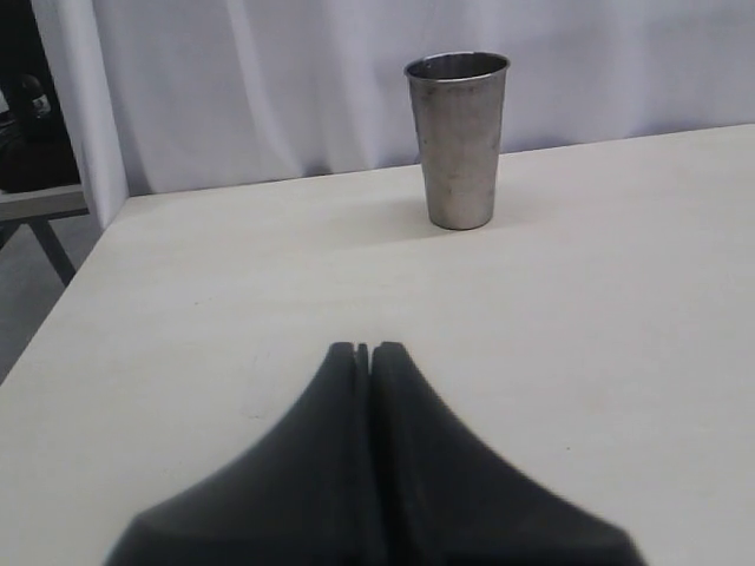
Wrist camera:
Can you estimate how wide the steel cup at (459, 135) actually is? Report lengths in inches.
2.9 inches.

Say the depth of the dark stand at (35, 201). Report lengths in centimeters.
78.0 centimeters.

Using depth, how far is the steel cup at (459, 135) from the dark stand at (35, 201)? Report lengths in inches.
23.6 inches.

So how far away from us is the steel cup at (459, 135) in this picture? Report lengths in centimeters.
48.5 centimeters.

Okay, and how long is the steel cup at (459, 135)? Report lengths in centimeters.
15.8 centimeters.

